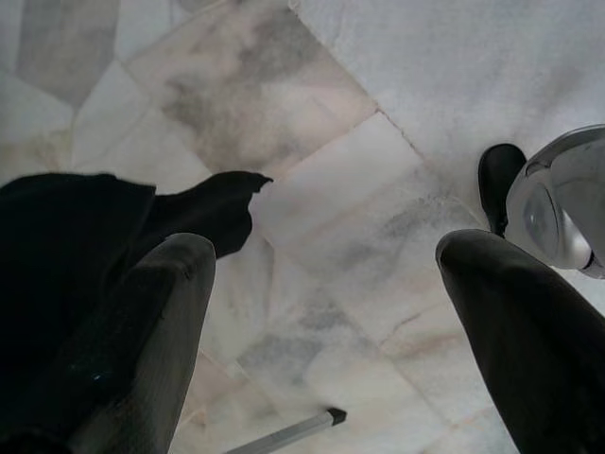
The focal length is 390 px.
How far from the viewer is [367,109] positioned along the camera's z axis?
0.614m

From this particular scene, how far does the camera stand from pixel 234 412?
0.809 meters

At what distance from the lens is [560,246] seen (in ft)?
0.913

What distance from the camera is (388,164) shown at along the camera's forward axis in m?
0.619

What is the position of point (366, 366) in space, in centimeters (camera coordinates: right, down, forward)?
(11.0, 25.2, 69.5)

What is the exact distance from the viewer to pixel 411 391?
0.679 metres

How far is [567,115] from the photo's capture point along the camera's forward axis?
537 millimetres

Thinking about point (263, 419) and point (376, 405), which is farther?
point (263, 419)

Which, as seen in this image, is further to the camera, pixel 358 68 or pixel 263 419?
pixel 263 419

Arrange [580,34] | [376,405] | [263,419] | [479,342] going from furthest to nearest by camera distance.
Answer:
[263,419] > [376,405] > [580,34] > [479,342]

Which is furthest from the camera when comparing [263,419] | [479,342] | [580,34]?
[263,419]

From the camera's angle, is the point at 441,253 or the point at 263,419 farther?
the point at 263,419

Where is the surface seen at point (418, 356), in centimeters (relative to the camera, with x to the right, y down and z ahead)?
(19.5, 22.3, 66.4)

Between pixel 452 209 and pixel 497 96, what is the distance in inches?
6.99

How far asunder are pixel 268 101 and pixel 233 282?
34.4 cm

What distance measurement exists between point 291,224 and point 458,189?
28.3 centimetres

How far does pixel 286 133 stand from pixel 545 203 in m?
0.451

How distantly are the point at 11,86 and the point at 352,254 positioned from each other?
0.867 metres

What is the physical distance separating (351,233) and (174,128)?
1.294ft

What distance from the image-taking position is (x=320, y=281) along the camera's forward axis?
69.1 centimetres

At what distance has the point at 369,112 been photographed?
0.614 meters

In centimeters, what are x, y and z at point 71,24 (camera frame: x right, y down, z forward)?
(-49.2, -42.7, 80.1)

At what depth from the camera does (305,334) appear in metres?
0.719
